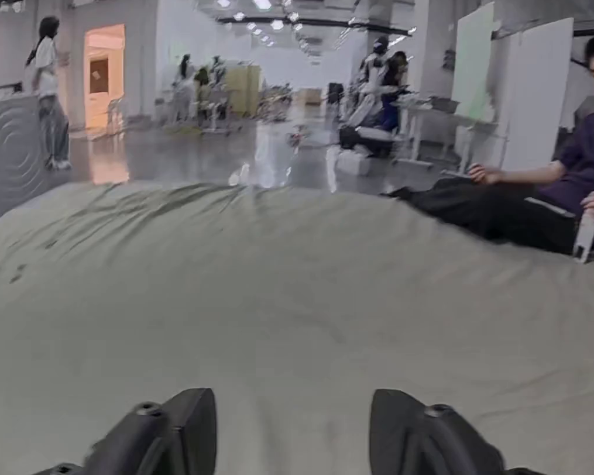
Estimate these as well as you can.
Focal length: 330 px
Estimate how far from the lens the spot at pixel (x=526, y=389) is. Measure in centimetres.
roughly 31.8 cm
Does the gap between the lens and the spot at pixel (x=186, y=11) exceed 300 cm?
yes
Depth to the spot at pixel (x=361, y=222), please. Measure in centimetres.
roughly 78.4 cm
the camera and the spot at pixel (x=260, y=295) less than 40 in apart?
yes
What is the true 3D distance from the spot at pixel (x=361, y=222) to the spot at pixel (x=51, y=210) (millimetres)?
roughly 828 mm
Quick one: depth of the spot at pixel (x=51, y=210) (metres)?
roughly 0.754 m
